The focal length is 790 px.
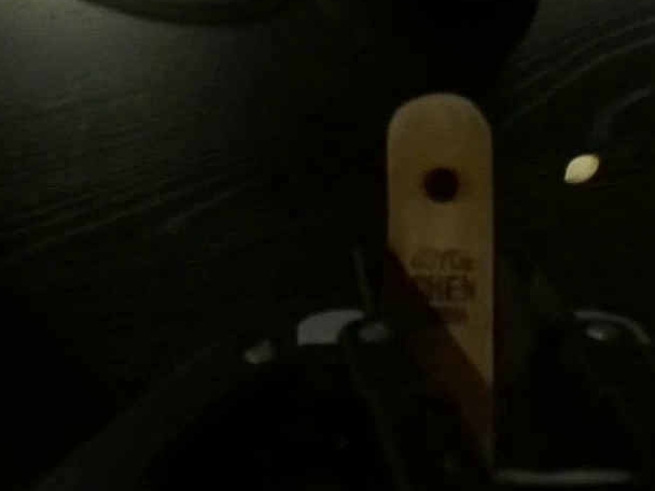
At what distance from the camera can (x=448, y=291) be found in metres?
0.152

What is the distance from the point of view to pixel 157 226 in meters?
0.431

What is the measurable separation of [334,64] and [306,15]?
0.099 ft

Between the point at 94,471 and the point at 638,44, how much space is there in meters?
0.397

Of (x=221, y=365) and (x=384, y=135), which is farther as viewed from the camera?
(x=384, y=135)

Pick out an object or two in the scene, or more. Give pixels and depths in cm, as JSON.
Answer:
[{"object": "wooden spoon", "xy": [440, 136], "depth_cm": 15.0}]

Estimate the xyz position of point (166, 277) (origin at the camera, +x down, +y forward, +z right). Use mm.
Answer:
(17, 433, -89)

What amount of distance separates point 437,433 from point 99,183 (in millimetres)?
367

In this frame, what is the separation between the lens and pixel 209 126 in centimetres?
42.6

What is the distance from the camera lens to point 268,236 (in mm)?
429

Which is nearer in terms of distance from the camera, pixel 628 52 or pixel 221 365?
pixel 221 365

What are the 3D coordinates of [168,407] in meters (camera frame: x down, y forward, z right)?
(0.022, 0.105, -0.021)

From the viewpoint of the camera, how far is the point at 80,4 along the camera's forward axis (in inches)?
16.66

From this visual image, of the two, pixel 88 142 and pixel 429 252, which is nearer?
pixel 429 252

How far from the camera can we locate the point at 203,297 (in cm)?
43.3

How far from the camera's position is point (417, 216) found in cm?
15.1

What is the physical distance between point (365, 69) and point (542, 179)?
0.110m

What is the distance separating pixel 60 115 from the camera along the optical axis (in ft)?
1.404
